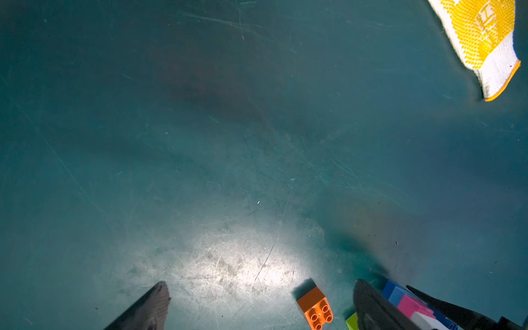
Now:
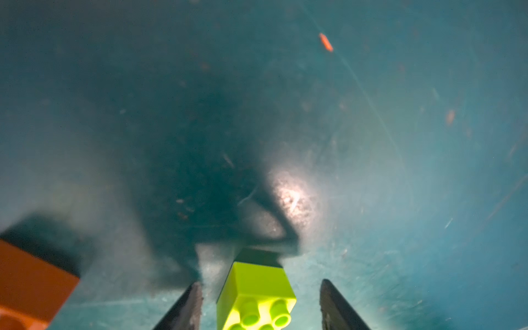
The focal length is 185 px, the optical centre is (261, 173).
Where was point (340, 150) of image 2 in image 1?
[398, 264]
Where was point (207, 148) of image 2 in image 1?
[370, 260]
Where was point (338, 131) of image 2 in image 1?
[399, 258]
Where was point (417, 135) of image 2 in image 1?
[418, 261]
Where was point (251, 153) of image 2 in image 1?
[378, 262]
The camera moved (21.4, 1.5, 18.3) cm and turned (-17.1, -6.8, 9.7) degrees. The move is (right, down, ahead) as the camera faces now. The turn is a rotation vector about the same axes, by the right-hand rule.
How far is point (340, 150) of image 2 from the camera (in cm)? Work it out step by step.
Same point in image 1: (398, 264)
Lens distortion: small, but non-square pixels can throw off triangulation
Depth ≈ 8.6 cm
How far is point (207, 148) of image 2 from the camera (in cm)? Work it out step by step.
Same point in image 1: (370, 260)
Lens distortion: small, but non-square pixels can throw off triangulation
Depth ≈ 7.2 cm
